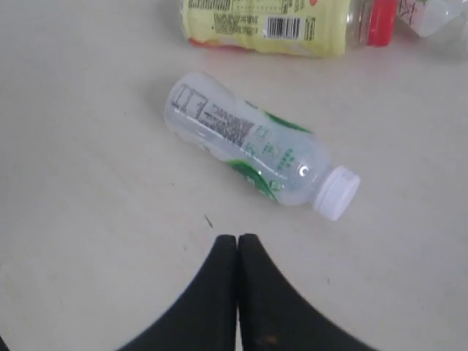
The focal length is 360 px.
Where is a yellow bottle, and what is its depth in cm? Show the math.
Location: (320, 28)
Endpoints: (183, 28), (393, 28)
Size in pixels = 393 - 183 = 210 px
True size: about 19.6 cm
Depth = focal length * true size / size in pixels = 360 * 19.6 / 210 = 33.6 cm
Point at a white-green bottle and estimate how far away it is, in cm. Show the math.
Location: (276, 153)
Endpoints: (243, 174), (278, 118)
Size in pixels = sqrt((278 - 243)^2 + (174 - 118)^2) = 66 px
True size: about 5.5 cm
Depth = focal length * true size / size in pixels = 360 * 5.5 / 66 = 30.0 cm
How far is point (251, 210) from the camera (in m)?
0.333
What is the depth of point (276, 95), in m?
0.365
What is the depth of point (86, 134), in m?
0.419
